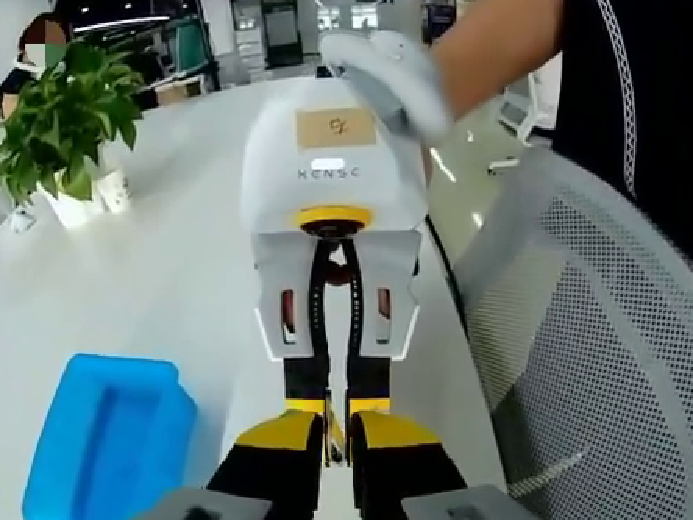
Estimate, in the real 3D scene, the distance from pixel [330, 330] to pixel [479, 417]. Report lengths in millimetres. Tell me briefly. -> From pixel [330, 330] to pixel [479, 417] it is 150 mm.
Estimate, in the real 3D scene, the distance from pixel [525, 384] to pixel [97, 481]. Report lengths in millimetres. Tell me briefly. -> From pixel [525, 384] to pixel [97, 481] it is 368 mm.
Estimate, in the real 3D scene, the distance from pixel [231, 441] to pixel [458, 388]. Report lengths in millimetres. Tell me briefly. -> From pixel [231, 441] to pixel [458, 388] it is 180 mm.
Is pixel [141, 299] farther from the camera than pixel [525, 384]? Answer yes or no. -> Yes
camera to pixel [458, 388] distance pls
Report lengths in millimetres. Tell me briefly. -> The camera sees pixel [458, 388] at a depth of 237 mm.
